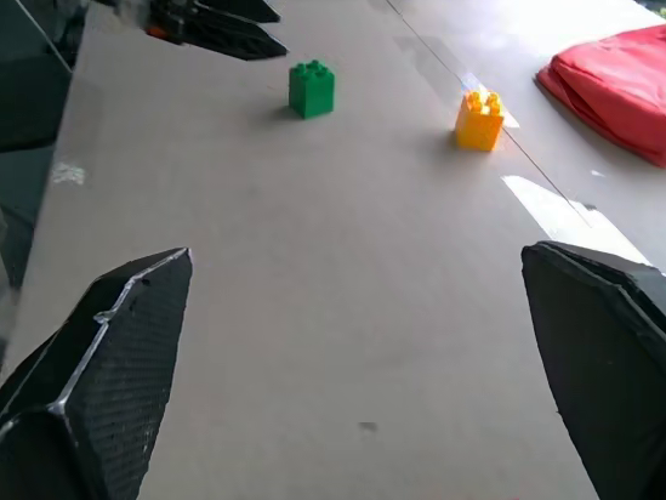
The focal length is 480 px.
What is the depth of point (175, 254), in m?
0.094
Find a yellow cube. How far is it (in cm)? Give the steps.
Pixel: (479, 118)
Edge pixels: (473, 148), (484, 101)
Apparent size = sqrt((484 - 473)^2 + (148 - 101)^2) = 48 px
Actual size: about 4.0 cm
Distance from the camera = focal length * actual size / apparent size = 480 * 4.0 / 48 = 40.0 cm
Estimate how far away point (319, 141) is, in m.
0.406
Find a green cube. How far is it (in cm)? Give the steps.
Pixel: (313, 81)
Edge pixels: (311, 62), (311, 117)
Apparent size = 117 - 62 = 55 px
Actual size: about 4.9 cm
Distance from the camera = focal length * actual size / apparent size = 480 * 4.9 / 55 = 42.8 cm
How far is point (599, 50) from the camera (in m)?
0.507
